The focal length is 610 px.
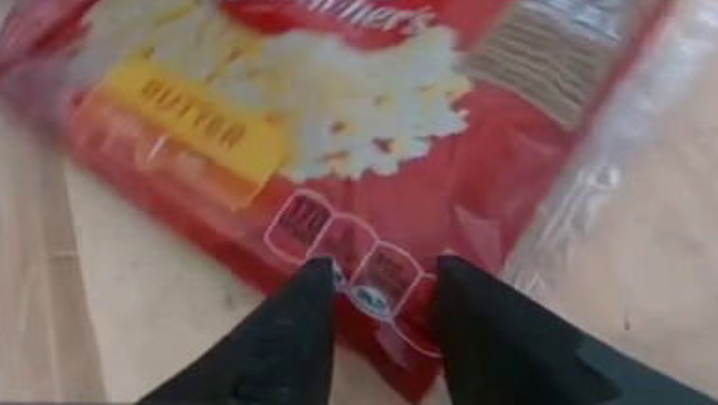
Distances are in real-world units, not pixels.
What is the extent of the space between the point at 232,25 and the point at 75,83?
0.044 metres

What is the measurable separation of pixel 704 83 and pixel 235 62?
10.7 centimetres

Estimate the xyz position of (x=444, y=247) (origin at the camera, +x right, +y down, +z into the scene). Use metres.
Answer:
(0.016, 0.009, 0.118)

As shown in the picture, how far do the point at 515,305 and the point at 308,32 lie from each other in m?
0.089

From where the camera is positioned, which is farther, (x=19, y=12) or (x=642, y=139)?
(x=19, y=12)

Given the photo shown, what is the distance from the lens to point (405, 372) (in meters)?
0.114

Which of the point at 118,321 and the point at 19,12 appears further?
the point at 19,12

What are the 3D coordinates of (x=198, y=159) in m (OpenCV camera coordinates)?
(-0.037, -0.010, 0.135)

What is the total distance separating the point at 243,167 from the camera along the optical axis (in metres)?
0.132

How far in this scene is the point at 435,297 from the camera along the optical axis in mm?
107

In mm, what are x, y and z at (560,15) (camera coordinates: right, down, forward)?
(46, -43, 139)

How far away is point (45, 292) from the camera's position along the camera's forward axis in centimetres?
13.8

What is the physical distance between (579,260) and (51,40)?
0.488ft

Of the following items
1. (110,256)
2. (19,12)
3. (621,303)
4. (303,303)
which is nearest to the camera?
(303,303)

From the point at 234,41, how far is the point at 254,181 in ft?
0.136

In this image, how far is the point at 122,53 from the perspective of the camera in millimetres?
155

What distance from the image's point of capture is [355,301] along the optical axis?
11.7 centimetres

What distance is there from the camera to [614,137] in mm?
133

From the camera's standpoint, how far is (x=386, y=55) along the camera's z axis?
139mm

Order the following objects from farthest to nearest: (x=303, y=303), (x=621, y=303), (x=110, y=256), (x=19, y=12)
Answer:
1. (x=19, y=12)
2. (x=110, y=256)
3. (x=621, y=303)
4. (x=303, y=303)

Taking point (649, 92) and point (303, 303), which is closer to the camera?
point (303, 303)

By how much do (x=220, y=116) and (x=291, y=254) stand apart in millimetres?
39

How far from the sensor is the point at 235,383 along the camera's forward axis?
2.43 inches
